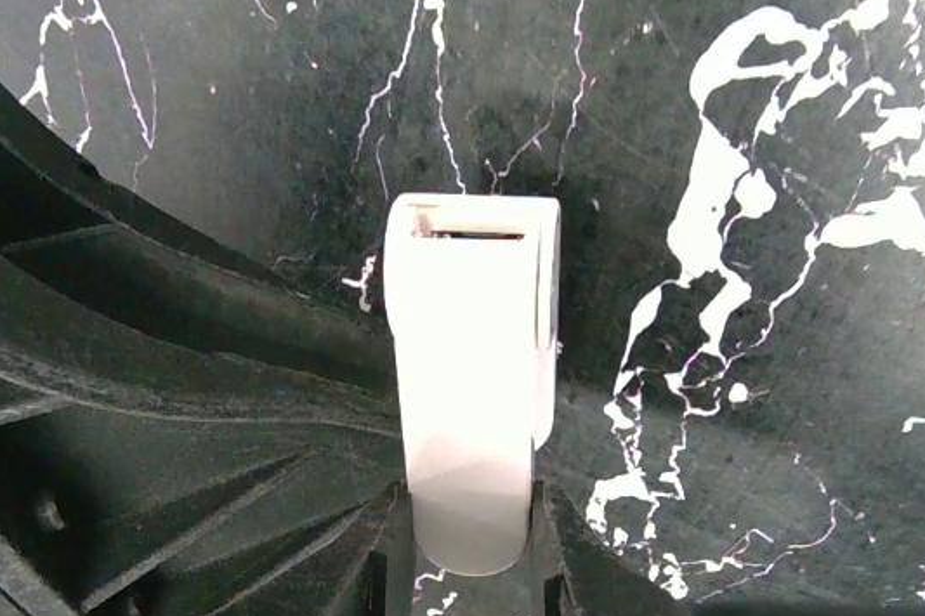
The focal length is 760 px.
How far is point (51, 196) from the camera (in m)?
0.11
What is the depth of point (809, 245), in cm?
14.3
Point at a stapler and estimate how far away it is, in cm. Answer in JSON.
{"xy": [469, 370], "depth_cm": 12.3}
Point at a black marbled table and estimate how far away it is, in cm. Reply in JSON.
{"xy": [851, 422], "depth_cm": 15.9}
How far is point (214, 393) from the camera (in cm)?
11.9
